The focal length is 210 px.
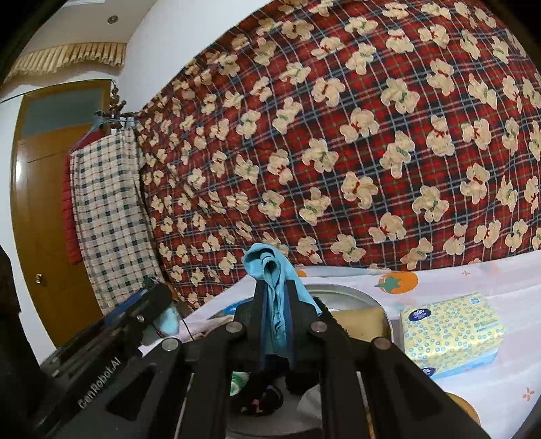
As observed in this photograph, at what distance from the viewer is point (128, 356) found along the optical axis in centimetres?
6.4

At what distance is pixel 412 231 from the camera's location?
0.34m

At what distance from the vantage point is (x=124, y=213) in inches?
29.84

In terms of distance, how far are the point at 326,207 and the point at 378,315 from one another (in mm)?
266

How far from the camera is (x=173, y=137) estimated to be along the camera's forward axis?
63.0 cm

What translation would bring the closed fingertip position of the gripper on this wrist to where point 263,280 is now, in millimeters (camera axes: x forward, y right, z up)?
(-14, -6, 10)

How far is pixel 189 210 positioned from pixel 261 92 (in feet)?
1.67

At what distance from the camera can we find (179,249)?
2.658 feet

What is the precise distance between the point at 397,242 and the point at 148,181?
0.96 m

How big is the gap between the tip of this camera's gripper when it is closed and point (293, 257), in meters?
0.41

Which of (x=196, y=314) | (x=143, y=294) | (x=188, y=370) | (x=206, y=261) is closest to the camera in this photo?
(x=188, y=370)

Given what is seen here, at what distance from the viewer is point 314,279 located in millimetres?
491

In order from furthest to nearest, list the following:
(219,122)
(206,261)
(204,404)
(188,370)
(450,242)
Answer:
1. (206,261)
2. (219,122)
3. (450,242)
4. (188,370)
5. (204,404)

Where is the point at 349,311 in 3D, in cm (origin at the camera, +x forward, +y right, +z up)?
(20.5, 8.4, -8.6)

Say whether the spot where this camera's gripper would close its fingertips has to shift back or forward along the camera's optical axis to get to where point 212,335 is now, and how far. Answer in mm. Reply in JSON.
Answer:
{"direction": "back", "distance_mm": 57}

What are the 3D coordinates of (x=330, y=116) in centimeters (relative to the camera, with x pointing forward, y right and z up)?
(34.8, 11.1, 22.6)

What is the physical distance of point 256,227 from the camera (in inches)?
21.75

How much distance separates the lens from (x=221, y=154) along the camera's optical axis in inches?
20.81

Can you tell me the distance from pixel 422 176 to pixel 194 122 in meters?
0.64

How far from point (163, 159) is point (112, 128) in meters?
0.55

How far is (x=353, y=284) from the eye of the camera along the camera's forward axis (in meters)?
0.41

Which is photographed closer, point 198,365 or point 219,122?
point 198,365

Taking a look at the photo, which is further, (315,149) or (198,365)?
(315,149)

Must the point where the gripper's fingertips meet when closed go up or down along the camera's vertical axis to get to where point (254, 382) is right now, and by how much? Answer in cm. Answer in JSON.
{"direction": "down", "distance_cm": 11.3}

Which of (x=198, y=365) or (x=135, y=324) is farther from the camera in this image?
(x=135, y=324)

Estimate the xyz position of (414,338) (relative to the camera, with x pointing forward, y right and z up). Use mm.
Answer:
(158, 146, -110)

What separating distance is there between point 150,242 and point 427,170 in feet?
3.28
